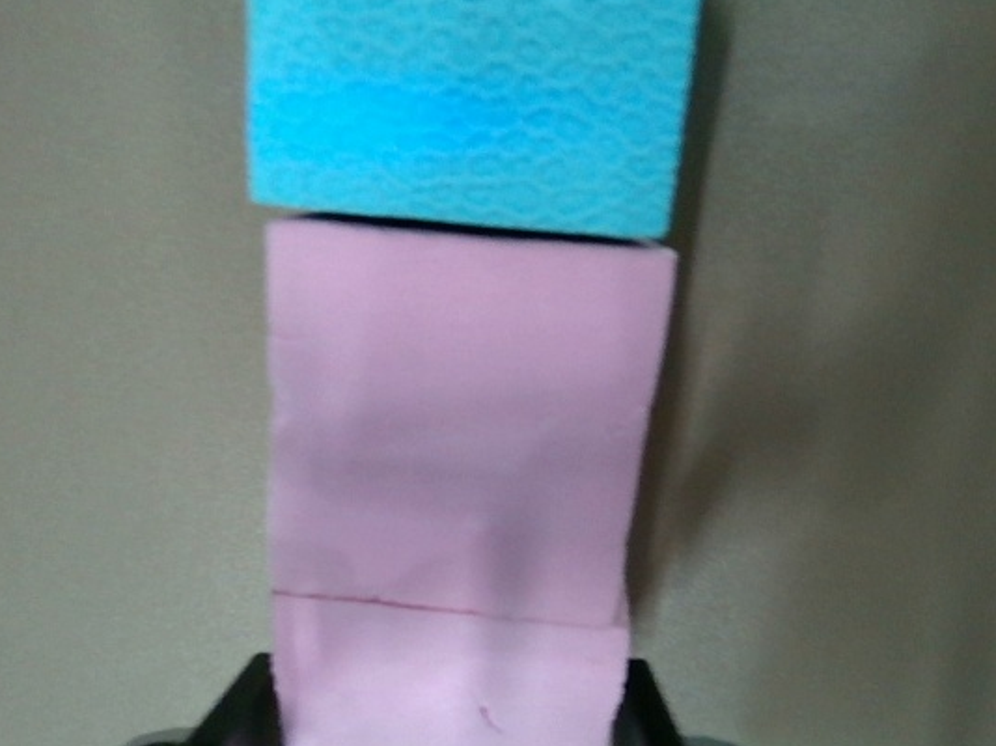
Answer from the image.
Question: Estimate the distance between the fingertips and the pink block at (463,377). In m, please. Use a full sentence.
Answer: Distance from the claw tips to the pink block at (463,377) is estimated at 0.089m.

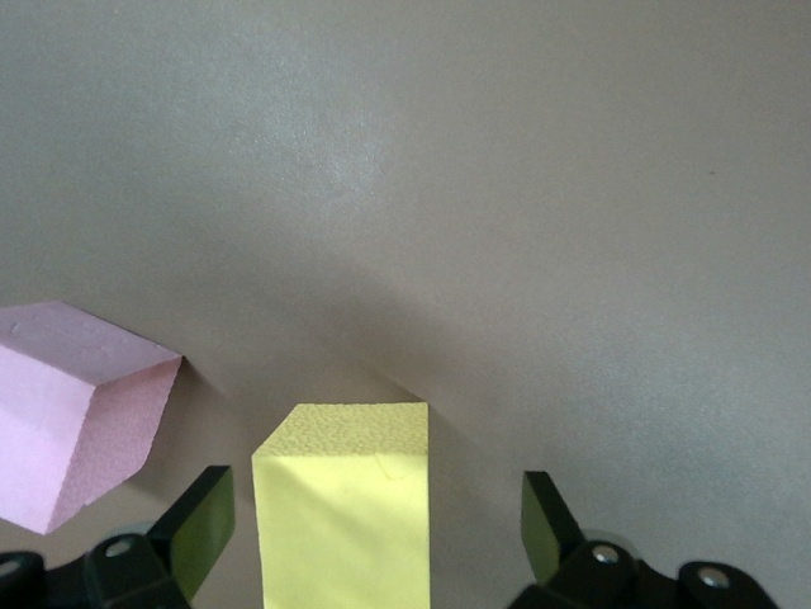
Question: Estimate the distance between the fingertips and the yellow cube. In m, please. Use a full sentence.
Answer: Distance from the claw tips to the yellow cube is estimated at 0.015m.

